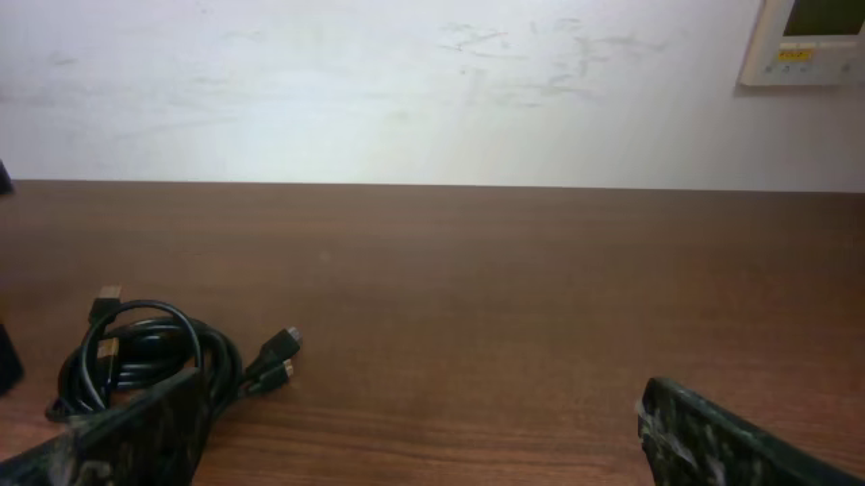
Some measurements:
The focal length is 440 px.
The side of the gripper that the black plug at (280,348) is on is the left.
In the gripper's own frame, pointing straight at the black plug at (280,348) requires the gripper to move down.
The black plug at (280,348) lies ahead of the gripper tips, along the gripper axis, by 19 centimetres.
